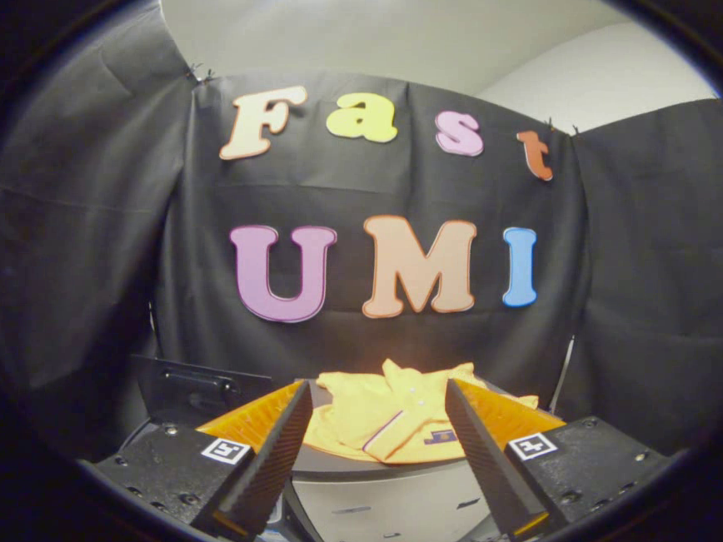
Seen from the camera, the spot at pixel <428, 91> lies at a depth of 31.6 inches.
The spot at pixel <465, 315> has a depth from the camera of 29.6 inches.
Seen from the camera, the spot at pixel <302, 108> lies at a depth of 28.6 inches.
